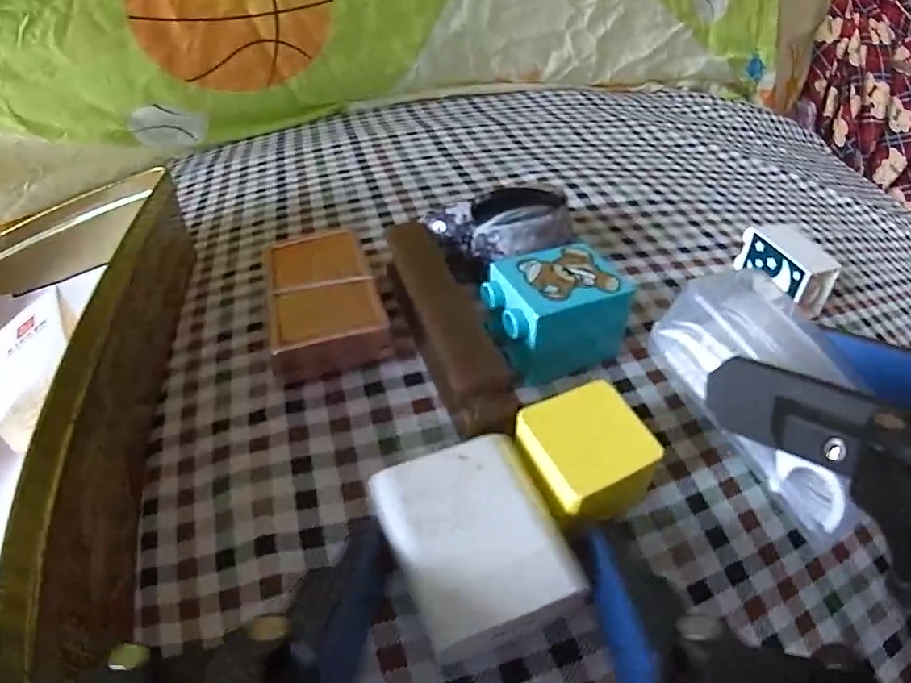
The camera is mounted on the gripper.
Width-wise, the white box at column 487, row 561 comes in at 3.5cm.
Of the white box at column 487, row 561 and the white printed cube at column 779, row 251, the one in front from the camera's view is the white box.
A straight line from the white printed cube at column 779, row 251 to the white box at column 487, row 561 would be 18.2cm long.
